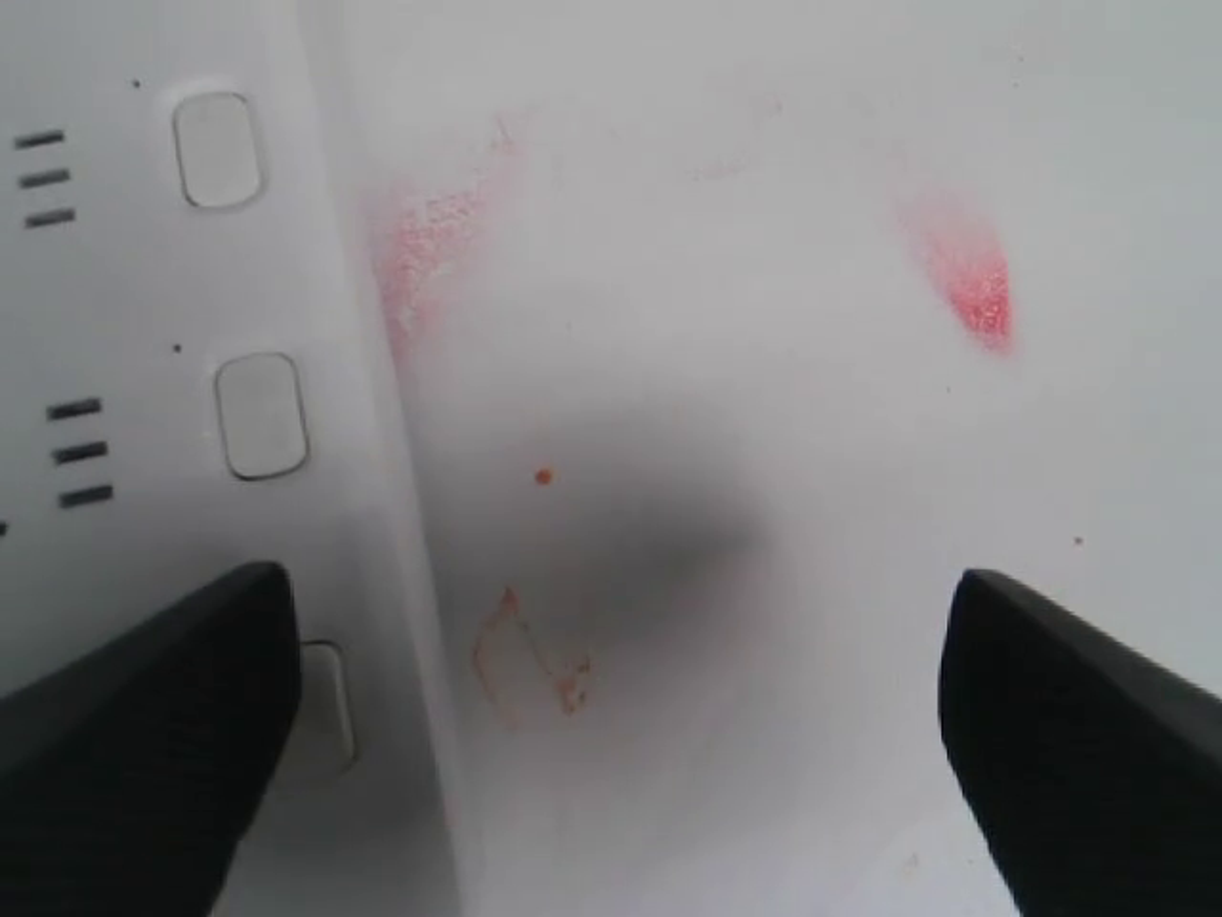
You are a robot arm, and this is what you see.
How far away does the switch at pixel 256,386 sit from the point where this was shot?
[A] 8.1 in
[B] 5.4 in
-> B
how wide would u say the switch at pixel 256,386 is
Report lengths in inches.
-> 0.5 in
